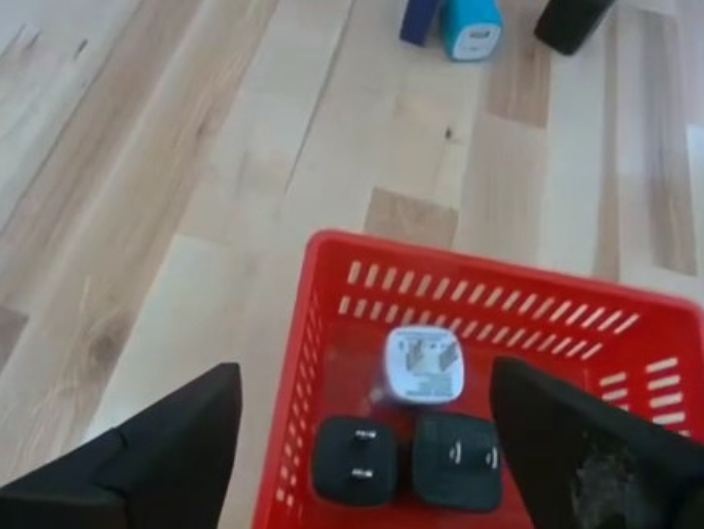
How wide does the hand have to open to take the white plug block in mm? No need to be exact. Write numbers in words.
thirty-one millimetres
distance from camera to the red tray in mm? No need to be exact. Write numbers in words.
two hundred eight millimetres
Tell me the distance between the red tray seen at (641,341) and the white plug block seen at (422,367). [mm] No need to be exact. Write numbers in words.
ninety-three millimetres
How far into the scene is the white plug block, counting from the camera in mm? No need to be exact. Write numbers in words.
one hundred ninety-four millimetres
